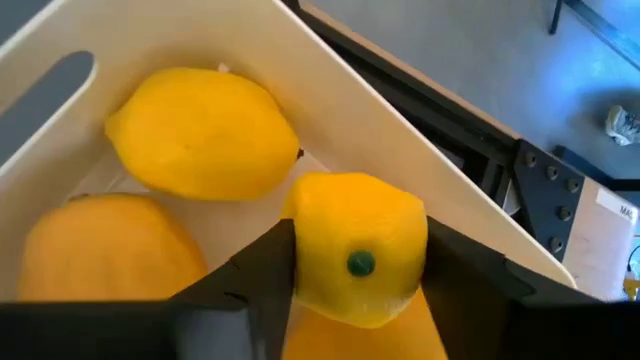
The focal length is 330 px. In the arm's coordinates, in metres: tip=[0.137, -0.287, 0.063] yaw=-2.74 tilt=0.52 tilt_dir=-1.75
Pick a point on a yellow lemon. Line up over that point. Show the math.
Yellow lemon: pixel (361, 254)
Spot straight below the gripper: (350, 234)
Error right in the picture ≈ -0.007 m (as if seen from straight overhead; perspective puts the point's pixel right of the landing spot)
Error up in the picture ≈ -0.002 m
Picture right, in the arm's axes = (cos(yaw), sin(yaw)) = (cos(-2.74), sin(-2.74)) = (-0.920, -0.391)
Picture up, in the arm's axes = (-sin(yaw), cos(yaw)) = (0.391, -0.920)
Move = error right * picture right + error up * picture up = -0.007 * (-0.920, -0.391) + (-0.002) * (0.391, -0.920) = (0.006, 0.005) m
Goal = tip + move = (0.137, -0.287) + (0.006, 0.005) = (0.143, -0.282) m
Distance to move = sqrt(0.006^2 + 0.005^2) = 0.008 m
Lined up already (within 0.02 m)? 0.008 < 0.02, so yes
